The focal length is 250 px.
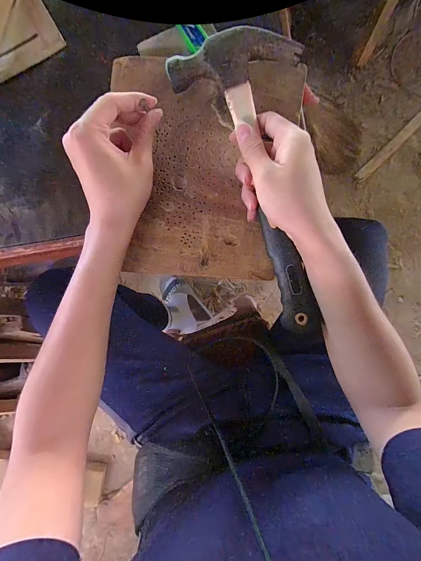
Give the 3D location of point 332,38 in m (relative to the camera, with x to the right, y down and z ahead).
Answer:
(0.418, -0.832, 0.871)

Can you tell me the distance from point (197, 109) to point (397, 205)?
1041 mm

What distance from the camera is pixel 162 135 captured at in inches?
11.97

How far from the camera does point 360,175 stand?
99.4 cm

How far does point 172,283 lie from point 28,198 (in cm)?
65.5

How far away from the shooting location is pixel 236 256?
311 mm

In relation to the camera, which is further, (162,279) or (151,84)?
(162,279)

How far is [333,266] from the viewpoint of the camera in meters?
0.26

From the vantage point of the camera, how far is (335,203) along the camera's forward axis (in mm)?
1001

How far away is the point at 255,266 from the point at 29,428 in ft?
0.98

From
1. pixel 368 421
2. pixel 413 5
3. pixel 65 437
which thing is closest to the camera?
pixel 65 437

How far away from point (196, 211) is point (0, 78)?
0.29m

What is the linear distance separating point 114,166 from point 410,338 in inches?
48.57

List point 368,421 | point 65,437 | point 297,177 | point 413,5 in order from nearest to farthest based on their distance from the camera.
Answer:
1. point 297,177
2. point 65,437
3. point 368,421
4. point 413,5

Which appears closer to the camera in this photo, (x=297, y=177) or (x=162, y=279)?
(x=297, y=177)

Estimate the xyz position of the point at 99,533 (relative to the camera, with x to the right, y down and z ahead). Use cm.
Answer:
(-43.4, 98.8, 99.1)

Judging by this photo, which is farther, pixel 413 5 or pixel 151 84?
pixel 413 5

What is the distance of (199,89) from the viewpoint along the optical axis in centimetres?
30.1

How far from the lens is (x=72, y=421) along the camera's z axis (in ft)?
0.93

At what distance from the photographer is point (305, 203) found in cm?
23.9

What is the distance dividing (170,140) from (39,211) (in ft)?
0.62

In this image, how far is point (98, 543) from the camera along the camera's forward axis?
38.57 inches

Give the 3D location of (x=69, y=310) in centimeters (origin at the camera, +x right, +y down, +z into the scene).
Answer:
(-14.7, 3.2, 26.6)
